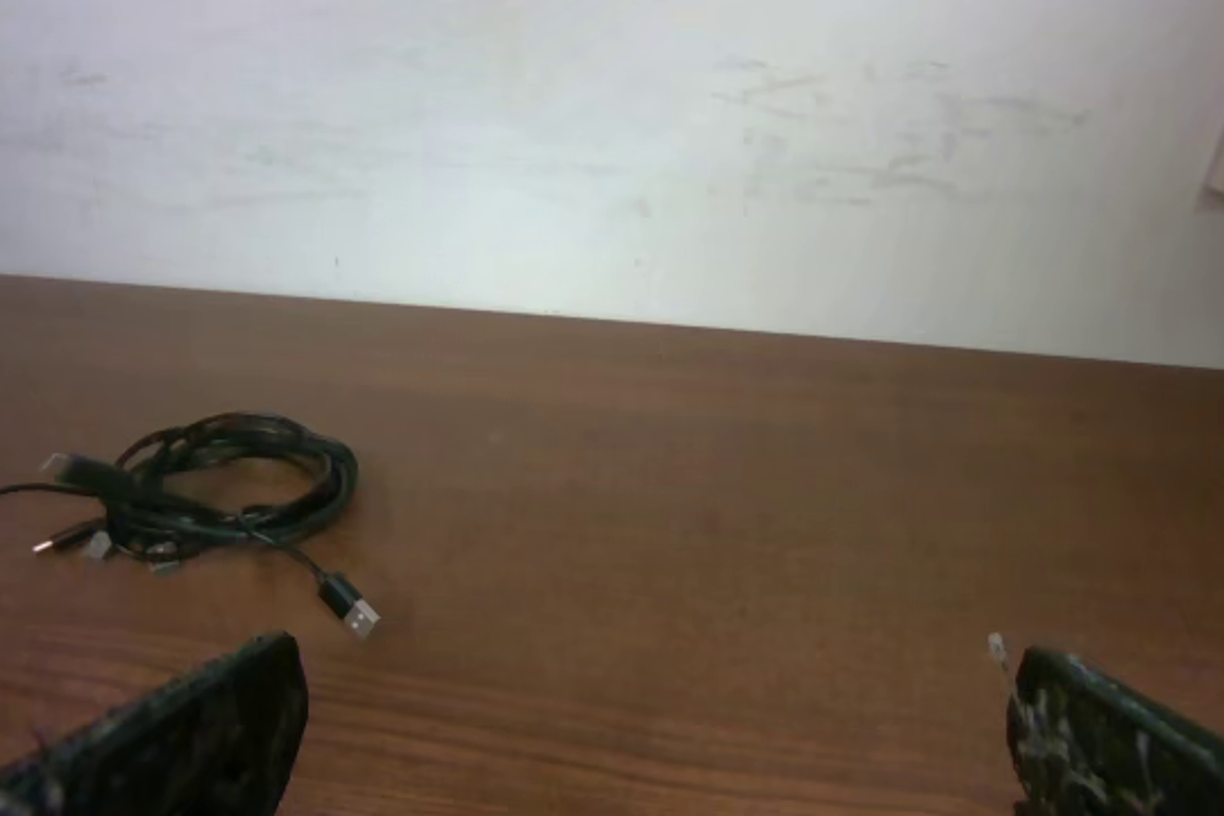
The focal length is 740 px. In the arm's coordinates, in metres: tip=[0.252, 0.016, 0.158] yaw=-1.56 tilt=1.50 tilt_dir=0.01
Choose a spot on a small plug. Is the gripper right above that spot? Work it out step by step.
Small plug: at (341, 597)
Spot straight below the gripper: below the picture
Error right in the picture ≈ -0.140 m
Error up in the picture ≈ 0.177 m
Picture right, in the arm's axes = (cos(yaw), sin(yaw)) = (cos(-1.56), sin(-1.56)) = (0.011, -1.000)
Picture up, in the arm's axes = (-sin(yaw), cos(yaw)) = (1.000, 0.011)
Move = error right · picture right + error up · picture up = -0.140 · (0.011, -1.000) + 0.177 · (1.000, 0.011) = (0.175, 0.142) m
New position = tip + move = (0.252, 0.016) + (0.175, 0.142) = (0.427, 0.158) m
Length of the move = √(0.175² + 0.142²) = 0.225 m
Lined up (within 0.02 m)? 0.225 ≥ 0.02, so no
